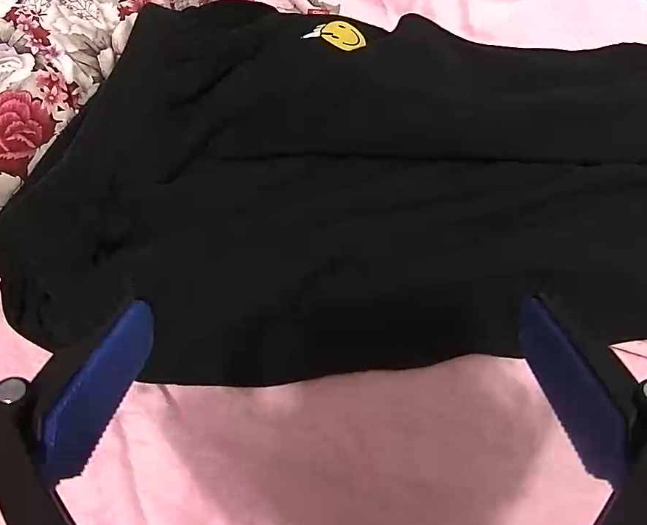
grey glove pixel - not in view
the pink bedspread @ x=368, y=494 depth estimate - 0.194 metres
